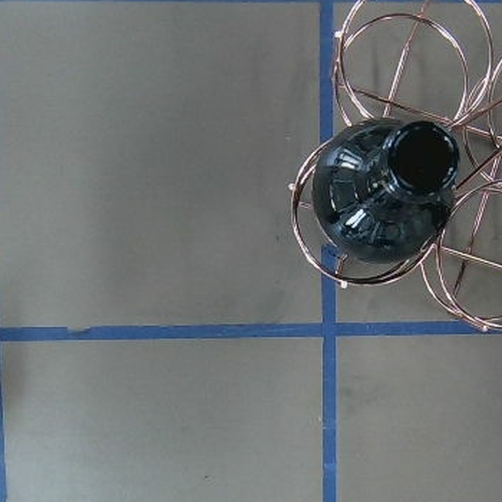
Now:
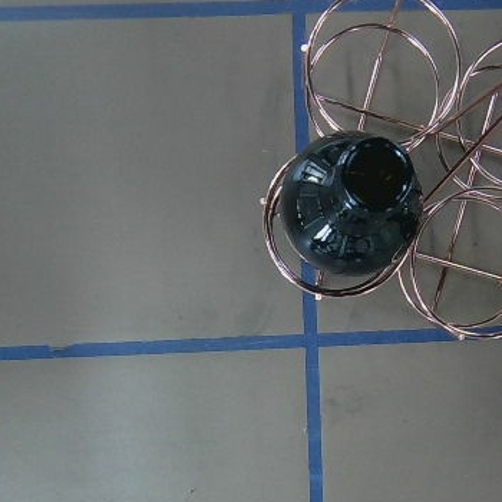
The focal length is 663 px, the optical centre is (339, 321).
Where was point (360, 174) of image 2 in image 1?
[407, 157]
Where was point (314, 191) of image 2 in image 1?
[348, 177]
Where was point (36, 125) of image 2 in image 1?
[61, 106]
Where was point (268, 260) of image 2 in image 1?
[292, 247]
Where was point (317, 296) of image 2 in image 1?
[343, 283]
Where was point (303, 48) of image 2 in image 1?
[336, 34]
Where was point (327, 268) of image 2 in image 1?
[356, 255]
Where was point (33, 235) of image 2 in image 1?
[55, 217]
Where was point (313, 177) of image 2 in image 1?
[347, 163]
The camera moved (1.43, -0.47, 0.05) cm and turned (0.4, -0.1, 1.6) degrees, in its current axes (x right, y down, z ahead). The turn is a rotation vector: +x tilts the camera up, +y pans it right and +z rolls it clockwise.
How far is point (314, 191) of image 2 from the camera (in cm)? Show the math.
In image 1: (348, 177)
Lens distortion: small
With the camera's turn undone = (348, 177) rotated by (-0.4, 0.1, -1.6) degrees = (345, 182)
Shift in x = 345 - 314 = 31 px
Pixels from centre = 345 - 339 = 6 px
Depth = (focal length * move right - pixels from centre * move ahead) / shift = (663 * 1.43 - 6 * 0.05) / 31 = (948.09 - 0.3) / 31 = 947.79 / 31 = 30.6 cm
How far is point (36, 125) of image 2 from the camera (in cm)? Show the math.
In image 1: (61, 106)
Lens distortion: small
With the camera's turn undone = (61, 106) rotated by (-0.4, 0.1, -1.6) degrees = (57, 119)
Shift in x = 57 - 36 = 21 px
Pixels from centre = 57 - 339 = -282 px
Depth = (focal length * move right - pixels from centre * move ahead) / shift = (663 * 1.43 - (-282) * 0.05) / 21 = (948.09 - (-14.1)) / 21 = 962.19 / 21 = 45.8 cm
